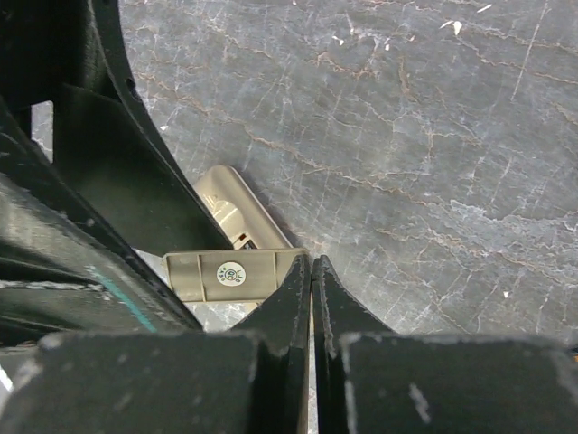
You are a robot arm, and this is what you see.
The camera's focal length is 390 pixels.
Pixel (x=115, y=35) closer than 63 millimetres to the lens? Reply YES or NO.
NO

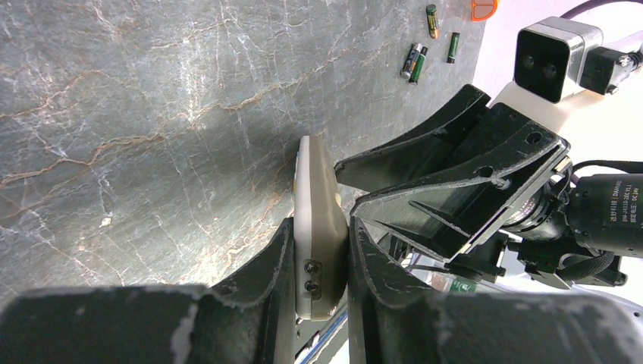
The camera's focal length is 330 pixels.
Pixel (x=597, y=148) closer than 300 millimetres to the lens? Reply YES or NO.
NO

